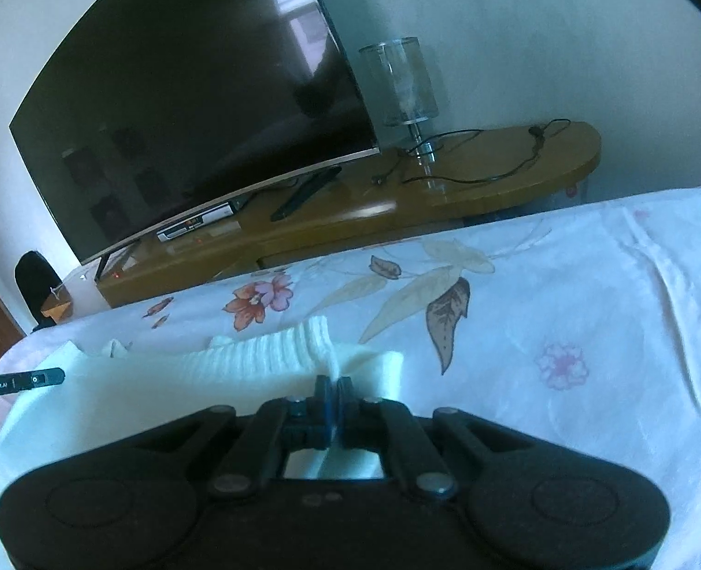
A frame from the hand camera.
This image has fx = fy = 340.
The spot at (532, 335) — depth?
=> 15.1 cm
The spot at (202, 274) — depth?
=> 73.7 cm
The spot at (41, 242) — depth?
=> 142.2 cm
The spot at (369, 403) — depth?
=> 10.0 cm
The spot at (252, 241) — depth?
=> 64.3 cm
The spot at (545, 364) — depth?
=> 13.4 cm
